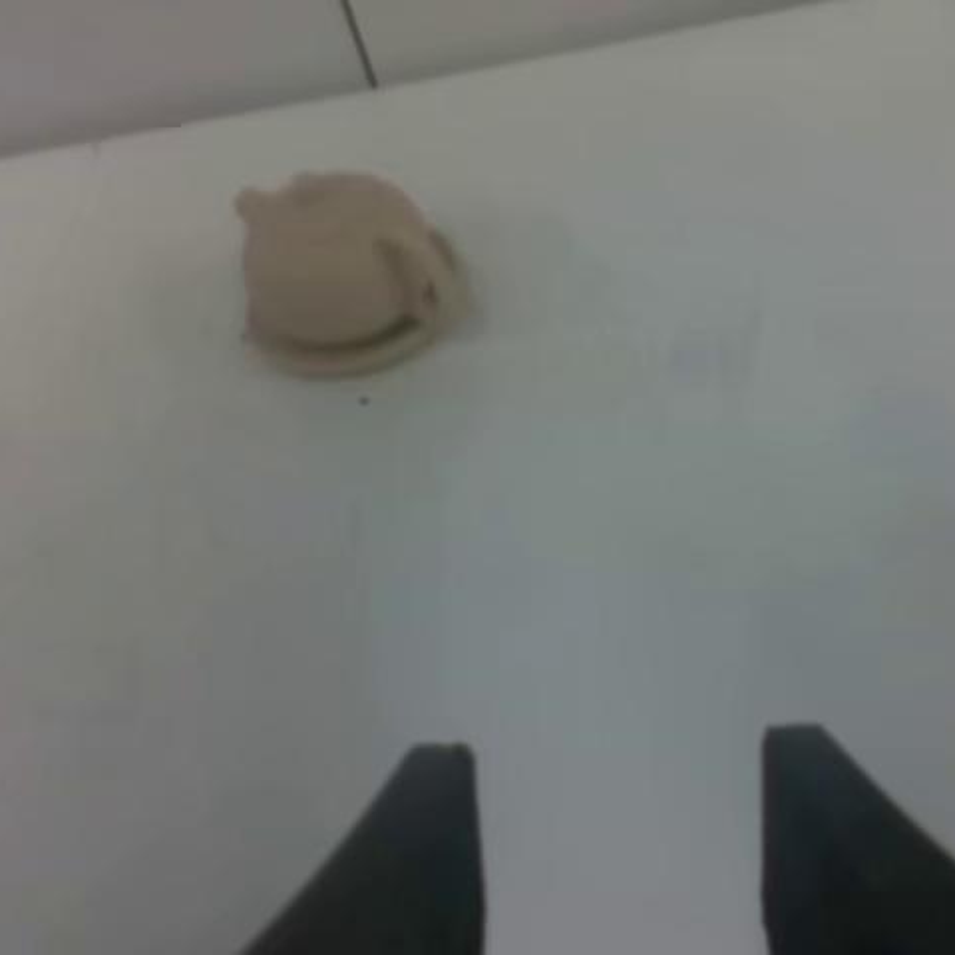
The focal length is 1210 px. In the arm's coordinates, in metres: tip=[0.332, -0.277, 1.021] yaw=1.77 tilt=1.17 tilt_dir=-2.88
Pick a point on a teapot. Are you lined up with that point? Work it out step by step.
Teapot: at (333, 259)
Spot straight below the gripper: below the image
Error right in the image ≈ -0.119 m
Error up in the image ≈ 0.370 m
Image right, in the arm's axes = (cos(yaw), sin(yaw)) = (cos(1.77), sin(1.77)) = (-0.198, 0.980)
Image up, in the arm's axes = (-sin(yaw), cos(yaw)) = (-0.980, -0.198)
Move = error right · image right + error up · image up = -0.119 · (-0.198, 0.980) + 0.370 · (-0.980, -0.198) = (-0.339, -0.190) m
Goal = tip + move = (0.332, -0.277) + (-0.339, -0.190) = (-0.007, -0.467) m
Distance to move = √((-0.339)² + (-0.190)²) = 0.389 m
Lined up (within 0.02 m)? 0.389 ≥ 0.02, so no
